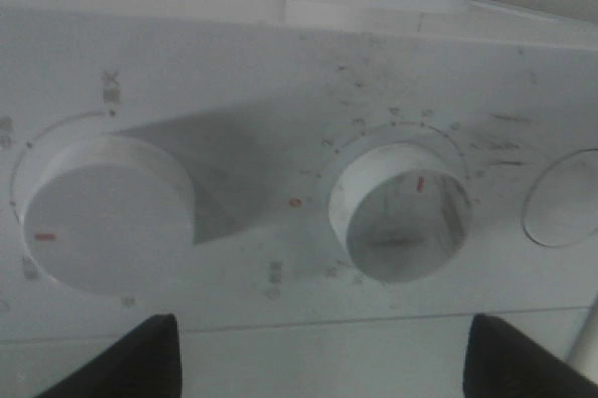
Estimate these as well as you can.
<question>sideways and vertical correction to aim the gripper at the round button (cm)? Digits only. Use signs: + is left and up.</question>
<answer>[-8.2, 2.2]</answer>
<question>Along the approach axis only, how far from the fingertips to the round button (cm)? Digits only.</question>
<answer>5.1</answer>
